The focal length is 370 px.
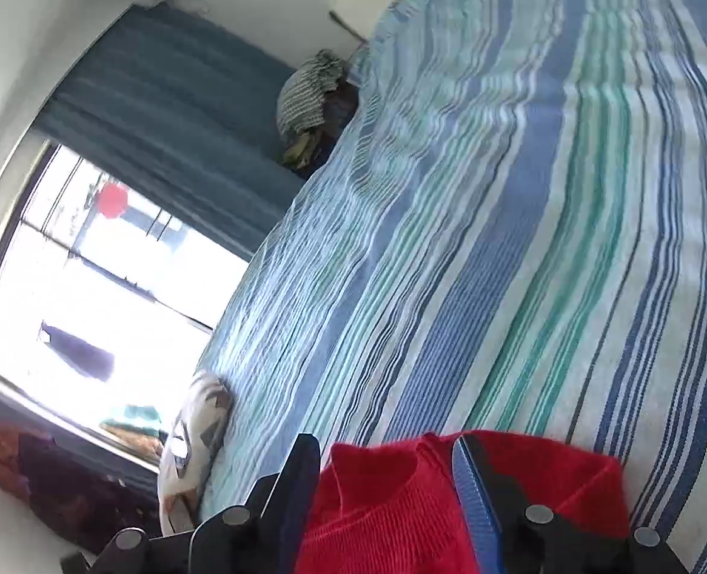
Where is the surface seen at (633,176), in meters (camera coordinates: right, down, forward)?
(0.156, -0.072, 0.164)

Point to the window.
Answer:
[93, 308]

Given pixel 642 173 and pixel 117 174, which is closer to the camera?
pixel 642 173

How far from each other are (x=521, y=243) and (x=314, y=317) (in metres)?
0.33

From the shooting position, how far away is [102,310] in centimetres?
265.0

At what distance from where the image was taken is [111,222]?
2.83m

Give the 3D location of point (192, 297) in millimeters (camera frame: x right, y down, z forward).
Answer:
(-1099, 39, 2395)

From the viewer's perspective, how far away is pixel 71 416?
2042 millimetres

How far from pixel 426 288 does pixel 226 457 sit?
488mm

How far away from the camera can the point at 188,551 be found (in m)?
0.06

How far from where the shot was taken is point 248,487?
16.01 inches

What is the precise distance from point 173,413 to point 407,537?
117.26 inches

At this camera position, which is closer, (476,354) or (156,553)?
(156,553)

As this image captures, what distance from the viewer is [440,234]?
31.4 cm

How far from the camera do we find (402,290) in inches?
12.49

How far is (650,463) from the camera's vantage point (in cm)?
8.6

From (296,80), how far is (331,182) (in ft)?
4.67
